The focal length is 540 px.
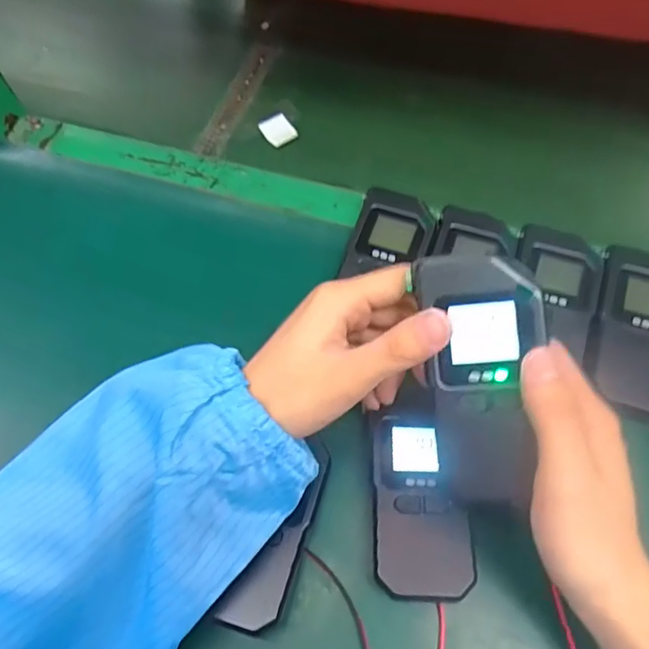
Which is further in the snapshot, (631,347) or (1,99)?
(1,99)

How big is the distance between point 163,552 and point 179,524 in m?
0.014

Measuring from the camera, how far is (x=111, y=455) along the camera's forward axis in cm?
27.2

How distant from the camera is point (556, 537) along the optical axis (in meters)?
0.237

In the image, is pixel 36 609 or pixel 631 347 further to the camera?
pixel 631 347

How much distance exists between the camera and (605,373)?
344mm

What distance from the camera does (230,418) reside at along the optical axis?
26.1 centimetres

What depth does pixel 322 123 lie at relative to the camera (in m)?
0.499

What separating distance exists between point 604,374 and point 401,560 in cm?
17.4

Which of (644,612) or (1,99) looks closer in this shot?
(644,612)

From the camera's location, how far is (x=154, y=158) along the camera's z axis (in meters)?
0.461

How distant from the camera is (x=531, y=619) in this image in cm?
30.1

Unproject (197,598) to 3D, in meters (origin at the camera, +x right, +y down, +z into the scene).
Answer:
(-0.061, 0.132, 0.260)

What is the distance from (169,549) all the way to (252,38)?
0.488m

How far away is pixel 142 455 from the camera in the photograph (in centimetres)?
26.6

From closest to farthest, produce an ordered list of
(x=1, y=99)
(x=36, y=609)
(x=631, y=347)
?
(x=36, y=609) → (x=631, y=347) → (x=1, y=99)

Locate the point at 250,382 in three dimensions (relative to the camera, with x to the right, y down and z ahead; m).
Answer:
(-0.038, 0.029, 0.276)

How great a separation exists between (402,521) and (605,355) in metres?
0.171

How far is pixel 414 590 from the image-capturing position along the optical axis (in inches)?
11.14

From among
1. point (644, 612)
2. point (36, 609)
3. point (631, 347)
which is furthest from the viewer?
point (631, 347)

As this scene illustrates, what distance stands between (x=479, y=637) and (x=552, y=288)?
0.727 ft

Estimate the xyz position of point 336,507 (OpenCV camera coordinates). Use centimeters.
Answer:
(0.7, 11.6, 34.3)

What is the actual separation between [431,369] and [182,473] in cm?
12.9
